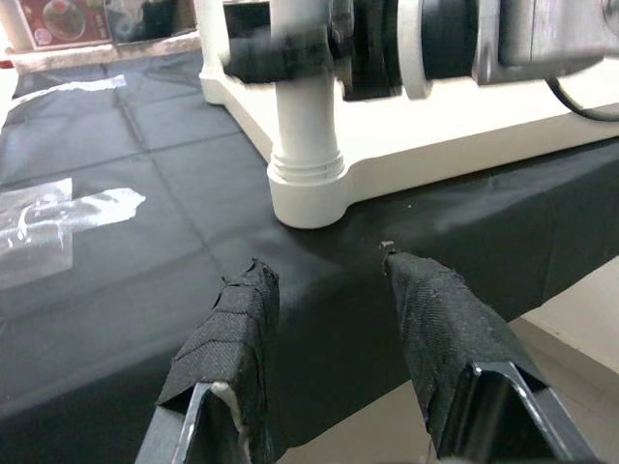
closer one (the surface at column 34, row 57, the surface at column 46, row 262) = surface at column 46, row 262
the surface at column 257, row 74 z distance from camera (cm) = 20.2
farthest of the surface at column 19, row 169 and the surface at column 235, row 198 = surface at column 19, row 169
